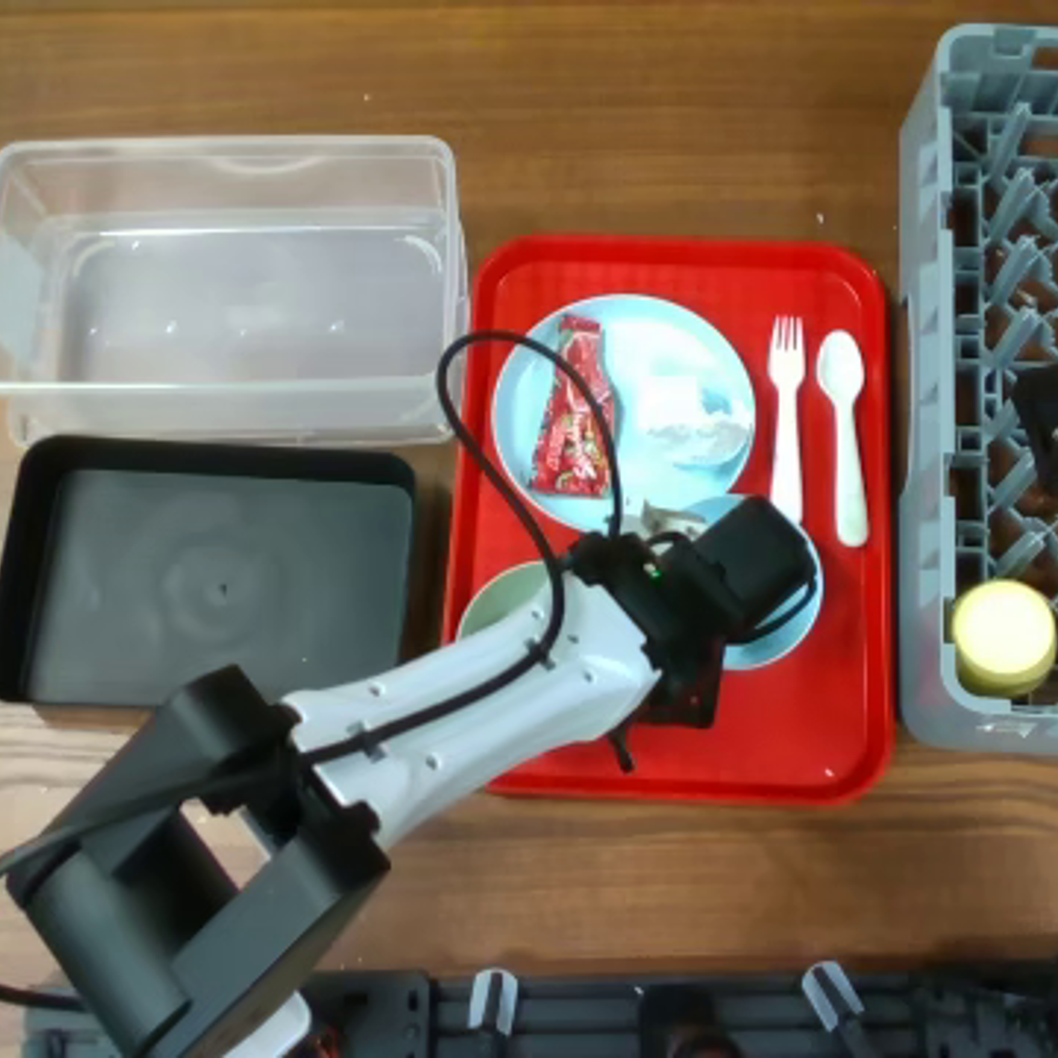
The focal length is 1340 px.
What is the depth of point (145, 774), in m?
0.443
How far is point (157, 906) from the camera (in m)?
0.451
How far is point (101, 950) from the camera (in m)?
0.446
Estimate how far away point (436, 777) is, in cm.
47.6
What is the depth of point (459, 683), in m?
0.508
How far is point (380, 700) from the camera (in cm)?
48.5
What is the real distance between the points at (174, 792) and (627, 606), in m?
0.216
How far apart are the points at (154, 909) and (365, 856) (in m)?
0.080
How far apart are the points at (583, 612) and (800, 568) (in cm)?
16.2
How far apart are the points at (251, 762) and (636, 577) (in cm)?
20.2
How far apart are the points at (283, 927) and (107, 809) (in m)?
0.076
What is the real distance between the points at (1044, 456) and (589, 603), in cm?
21.4
